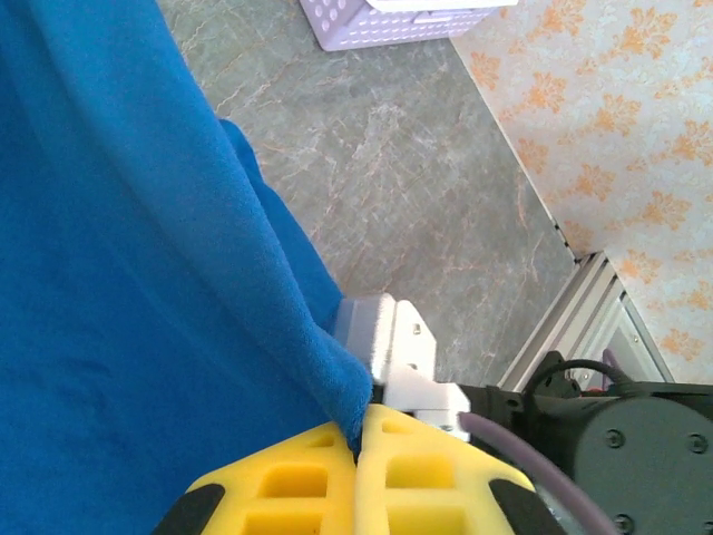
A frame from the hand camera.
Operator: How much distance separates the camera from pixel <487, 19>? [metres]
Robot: Approximately 0.584 m
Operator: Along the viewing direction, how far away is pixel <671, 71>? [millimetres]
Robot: Approximately 489 mm
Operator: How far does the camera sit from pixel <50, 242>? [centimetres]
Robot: Approximately 23.5 cm
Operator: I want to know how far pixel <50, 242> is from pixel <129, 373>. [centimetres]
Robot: Approximately 8.3 cm
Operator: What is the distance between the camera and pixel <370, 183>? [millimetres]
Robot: Approximately 424 mm
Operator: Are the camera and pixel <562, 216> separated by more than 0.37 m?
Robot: Yep
